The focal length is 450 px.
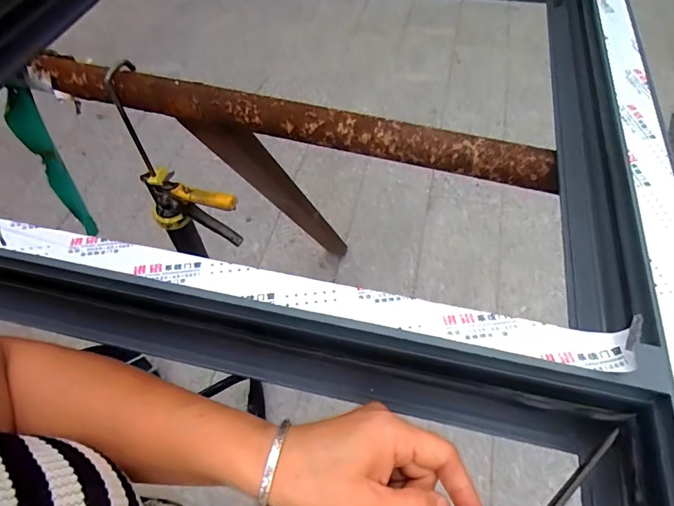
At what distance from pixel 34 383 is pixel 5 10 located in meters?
0.610

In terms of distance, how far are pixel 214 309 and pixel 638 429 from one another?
0.902 ft

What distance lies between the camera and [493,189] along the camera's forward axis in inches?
69.71

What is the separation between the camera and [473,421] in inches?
12.54

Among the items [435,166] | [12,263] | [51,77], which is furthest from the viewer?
[51,77]

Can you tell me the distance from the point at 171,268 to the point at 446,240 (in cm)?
155.8

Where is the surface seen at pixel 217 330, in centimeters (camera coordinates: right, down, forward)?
(-8.6, 5.5, 32.1)

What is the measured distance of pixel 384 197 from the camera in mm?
1796

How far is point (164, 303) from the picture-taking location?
31.7 centimetres

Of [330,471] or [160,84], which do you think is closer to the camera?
[330,471]

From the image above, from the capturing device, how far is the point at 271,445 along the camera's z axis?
281mm

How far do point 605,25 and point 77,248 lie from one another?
56.1cm

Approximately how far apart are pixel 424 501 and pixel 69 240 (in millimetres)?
303

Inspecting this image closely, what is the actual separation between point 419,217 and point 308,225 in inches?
31.35

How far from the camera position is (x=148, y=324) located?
337 millimetres

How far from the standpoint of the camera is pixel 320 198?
179.0 cm

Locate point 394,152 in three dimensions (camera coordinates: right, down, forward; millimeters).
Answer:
(68, -119, 532)

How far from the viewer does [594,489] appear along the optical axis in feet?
0.964

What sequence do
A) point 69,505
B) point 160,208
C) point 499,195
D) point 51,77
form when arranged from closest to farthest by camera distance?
point 69,505, point 51,77, point 160,208, point 499,195

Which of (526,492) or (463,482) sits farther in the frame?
(526,492)

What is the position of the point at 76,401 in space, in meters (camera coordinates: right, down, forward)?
(-0.176, 0.100, 0.302)

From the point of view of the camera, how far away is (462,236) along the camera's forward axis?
5.731ft

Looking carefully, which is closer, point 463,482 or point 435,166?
point 463,482
